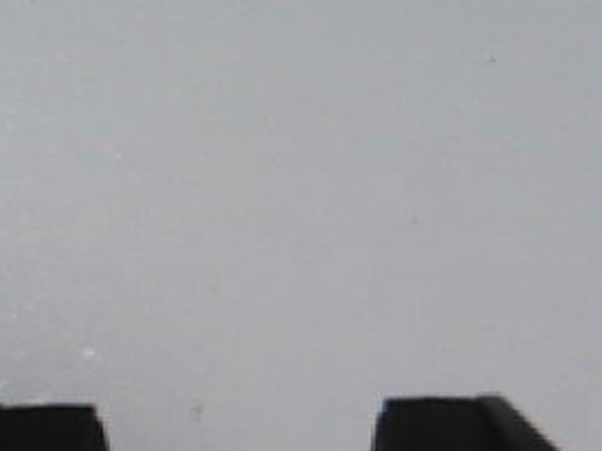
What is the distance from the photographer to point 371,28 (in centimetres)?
44.2

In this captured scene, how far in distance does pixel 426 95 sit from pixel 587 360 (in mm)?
114

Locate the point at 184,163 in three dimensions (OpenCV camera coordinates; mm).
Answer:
(-41, -22, 395)

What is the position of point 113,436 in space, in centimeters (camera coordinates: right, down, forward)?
(-5.7, 6.4, 34.3)

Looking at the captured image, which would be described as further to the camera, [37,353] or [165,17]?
[165,17]

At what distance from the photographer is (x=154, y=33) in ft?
1.38

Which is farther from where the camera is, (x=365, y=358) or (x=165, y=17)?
(x=165, y=17)

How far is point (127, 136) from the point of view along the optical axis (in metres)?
0.40

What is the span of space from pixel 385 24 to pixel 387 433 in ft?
1.13

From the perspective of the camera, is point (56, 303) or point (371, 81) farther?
point (371, 81)

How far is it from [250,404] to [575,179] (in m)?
0.15

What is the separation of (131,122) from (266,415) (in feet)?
0.38

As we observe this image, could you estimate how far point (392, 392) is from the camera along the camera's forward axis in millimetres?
368

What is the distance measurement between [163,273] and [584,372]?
0.14m

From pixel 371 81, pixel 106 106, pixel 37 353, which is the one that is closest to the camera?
pixel 37 353

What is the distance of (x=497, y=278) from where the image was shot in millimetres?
397

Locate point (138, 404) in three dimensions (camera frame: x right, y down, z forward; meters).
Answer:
(-0.050, 0.055, 0.349)

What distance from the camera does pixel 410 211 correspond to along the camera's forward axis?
0.40m

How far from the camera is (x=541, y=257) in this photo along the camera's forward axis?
0.41 meters

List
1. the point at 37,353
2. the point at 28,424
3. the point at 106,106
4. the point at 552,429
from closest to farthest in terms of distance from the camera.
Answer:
the point at 28,424 < the point at 37,353 < the point at 552,429 < the point at 106,106

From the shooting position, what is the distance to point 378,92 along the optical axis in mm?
427

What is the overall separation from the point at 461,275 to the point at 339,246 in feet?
0.14

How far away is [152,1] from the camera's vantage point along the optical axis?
1.404 feet
